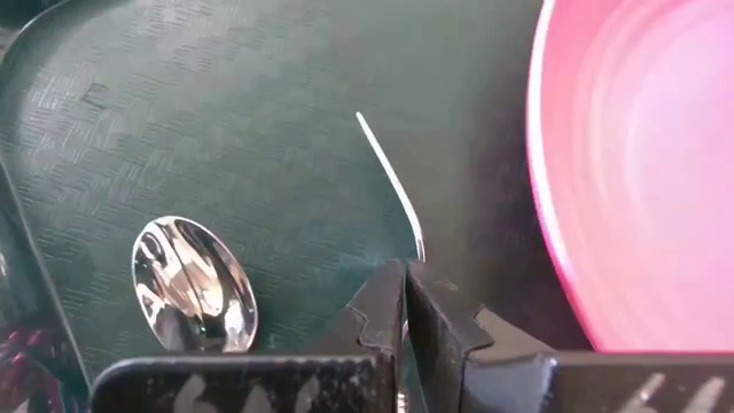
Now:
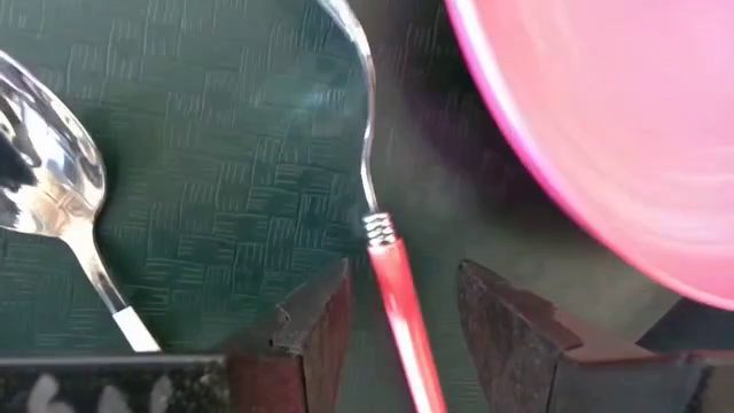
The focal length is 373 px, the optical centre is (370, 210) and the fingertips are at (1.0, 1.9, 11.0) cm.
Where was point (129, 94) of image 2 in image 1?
[285, 266]
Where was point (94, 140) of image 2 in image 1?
[255, 298]
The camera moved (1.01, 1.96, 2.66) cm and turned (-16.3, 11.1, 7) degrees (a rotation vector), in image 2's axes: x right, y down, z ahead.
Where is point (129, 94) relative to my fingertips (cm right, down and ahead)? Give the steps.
Match in image 1: (285, 266)
Lens distortion: small
Without the rotation = (285, 266) rotated by (16.3, -11.1, -7) degrees = (206, 174)
Shift in y = 174 - 94 = 80 px
Pixels from centre = 174 - 210 = -36 px
Depth = (focal length · move down - pixels from centre · move ahead) / shift = (373 · 1.96 - (-36) · 2.66) / 80 = (731.08 - (-95.76)) / 80 = 826.84 / 80 = 10.3 cm
Right of the camera = (x - centre x) · depth / focal length = (129 - 370) · 10.3 / 373 = -6.7 cm
Down from the camera = (y - centre y) · depth / focal length = (94 - 210) · 10.3 / 373 = -3.2 cm
From the fingertips = (right, down, depth) - fingertips = (-6.7, -3.2, 10.3) - (1.0, 1.9, 11.0) = (-7.7, -5.1, -0.7) cm
Would closing now pinch that exact spot? no
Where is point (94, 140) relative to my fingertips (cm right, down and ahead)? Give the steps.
Match in image 1: (255, 298)
Lens distortion: small
Without the rotation = (255, 298) rotated by (16.3, -11.1, -7) degrees = (181, 211)
Shift in x = 181 - 94 = 87 px
Pixels from centre = 181 - 370 = -189 px
Depth = (focal length · move right - pixels from centre · move ahead) / shift = (373 · 1.01 - (-189) · 2.66) / 87 = (376.73 - (-502.74)) / 87 = 879.47 / 87 = 10.1 cm
Right of the camera = (x - centre x) · depth / focal length = (94 - 370) · 10.1 / 373 = -7.5 cm
Down from the camera = (y - centre y) · depth / focal length = (140 - 210) · 10.1 / 373 = -1.9 cm
From the fingertips = (right, down, depth) - fingertips = (-7.5, -1.9, 10.1) - (1.0, 1.9, 11.0) = (-8.5, -3.8, -0.9) cm
Would closing now pinch that exact spot? no
